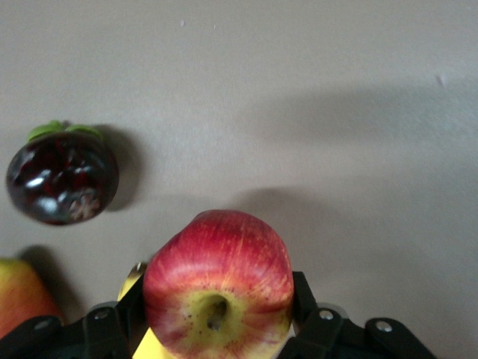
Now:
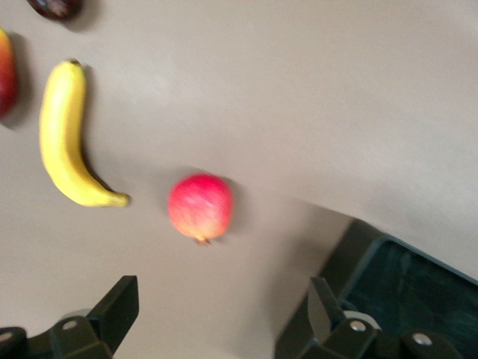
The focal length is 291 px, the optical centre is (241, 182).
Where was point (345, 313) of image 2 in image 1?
on the gripper
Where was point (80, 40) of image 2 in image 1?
[131, 220]
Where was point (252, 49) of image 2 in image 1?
[459, 120]
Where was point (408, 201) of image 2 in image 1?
out of view
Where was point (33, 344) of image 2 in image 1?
on the gripper
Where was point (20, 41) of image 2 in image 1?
[45, 255]
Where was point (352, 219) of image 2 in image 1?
out of view
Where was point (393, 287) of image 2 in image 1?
out of view
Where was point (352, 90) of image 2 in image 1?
out of view
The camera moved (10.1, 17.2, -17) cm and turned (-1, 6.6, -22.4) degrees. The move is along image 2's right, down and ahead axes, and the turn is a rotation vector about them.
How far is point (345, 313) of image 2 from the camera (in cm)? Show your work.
In image 1: it moves with the camera, so can't triangulate
Depth ≈ 11.7 cm
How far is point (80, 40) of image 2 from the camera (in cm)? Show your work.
In image 1: (131, 220)
Lens distortion: small
Without the rotation = (131, 220) rotated by (1, -6.6, 22.4) degrees = (86, 163)
Shift in y = 163 − 40 = 123 px
Pixels from centre = 163 − 182 = -19 px
Depth = (focal length × move down − pixels from centre × move ahead) / shift = (291 × 17.2 − (-19) × (-17)) / 123 = (5005.2 − 323) / 123 = 4682.2 / 123 = 38.1 cm
